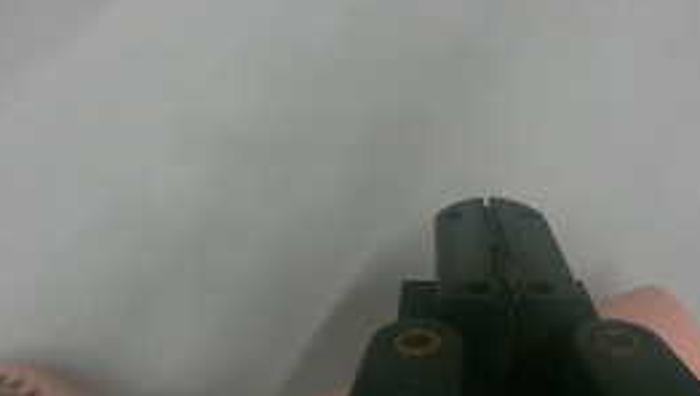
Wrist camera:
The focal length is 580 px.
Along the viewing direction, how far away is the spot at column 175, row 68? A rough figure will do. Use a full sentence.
The spot at column 175, row 68 sits 154 millimetres from the camera.
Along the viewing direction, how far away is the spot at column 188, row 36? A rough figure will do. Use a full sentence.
The spot at column 188, row 36 sits 157 millimetres from the camera.
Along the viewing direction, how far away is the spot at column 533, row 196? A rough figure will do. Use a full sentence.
The spot at column 533, row 196 sits 132 millimetres from the camera.
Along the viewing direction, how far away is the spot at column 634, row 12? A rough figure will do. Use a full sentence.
The spot at column 634, row 12 sits 143 millimetres from the camera.
